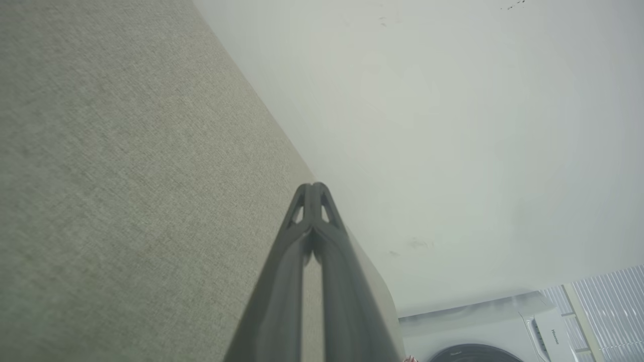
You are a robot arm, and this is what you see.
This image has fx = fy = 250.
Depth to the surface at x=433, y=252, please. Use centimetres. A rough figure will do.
about 90 cm

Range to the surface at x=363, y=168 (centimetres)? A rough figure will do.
about 72 cm

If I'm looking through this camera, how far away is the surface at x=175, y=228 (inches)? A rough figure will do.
about 7 in

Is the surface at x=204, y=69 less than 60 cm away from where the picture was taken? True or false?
true

